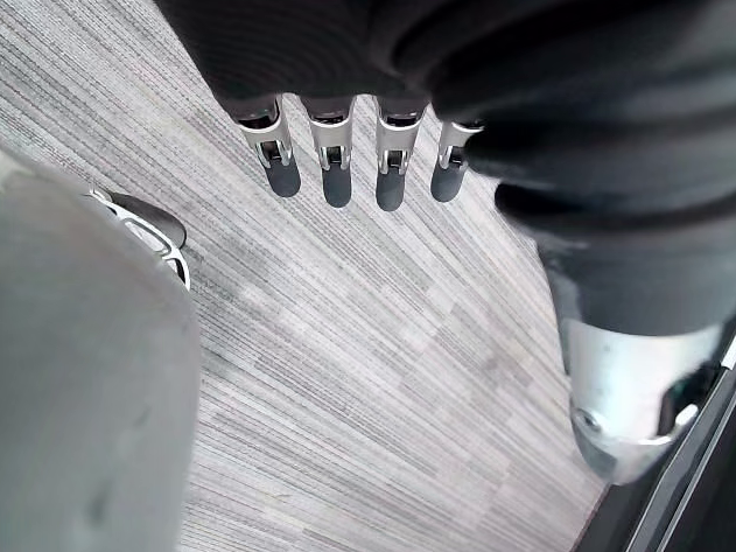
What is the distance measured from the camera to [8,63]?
1.552ft

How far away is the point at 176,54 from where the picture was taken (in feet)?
1.792

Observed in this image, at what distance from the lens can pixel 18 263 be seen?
156 millimetres

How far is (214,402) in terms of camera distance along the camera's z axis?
0.606 metres

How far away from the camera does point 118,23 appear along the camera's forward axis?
51.6 cm

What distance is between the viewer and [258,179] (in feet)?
2.001

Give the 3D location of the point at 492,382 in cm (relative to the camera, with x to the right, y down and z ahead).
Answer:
(30.8, 26.2, 86.0)

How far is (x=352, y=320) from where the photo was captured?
2.289 feet

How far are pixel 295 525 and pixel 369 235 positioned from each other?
582 mm

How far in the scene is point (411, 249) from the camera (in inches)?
28.94

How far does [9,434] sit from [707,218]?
0.208 metres

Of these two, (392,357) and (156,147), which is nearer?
(156,147)

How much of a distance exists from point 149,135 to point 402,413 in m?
0.680

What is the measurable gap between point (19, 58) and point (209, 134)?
0.239m

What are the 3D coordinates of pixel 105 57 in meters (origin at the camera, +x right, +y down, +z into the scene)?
(-0.365, -0.303, 0.514)

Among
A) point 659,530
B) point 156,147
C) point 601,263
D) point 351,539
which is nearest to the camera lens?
point 601,263

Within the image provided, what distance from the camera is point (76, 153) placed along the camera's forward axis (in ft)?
1.675

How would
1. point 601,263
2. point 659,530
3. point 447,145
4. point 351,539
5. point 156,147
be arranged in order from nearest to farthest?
point 601,263 < point 447,145 < point 156,147 < point 351,539 < point 659,530

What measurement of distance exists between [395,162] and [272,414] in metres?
0.605

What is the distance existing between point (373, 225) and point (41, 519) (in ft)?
2.016

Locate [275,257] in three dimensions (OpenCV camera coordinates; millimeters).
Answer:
(-161, -32, 631)

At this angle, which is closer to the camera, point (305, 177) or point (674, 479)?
point (305, 177)

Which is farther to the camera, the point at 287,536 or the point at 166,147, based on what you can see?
the point at 287,536
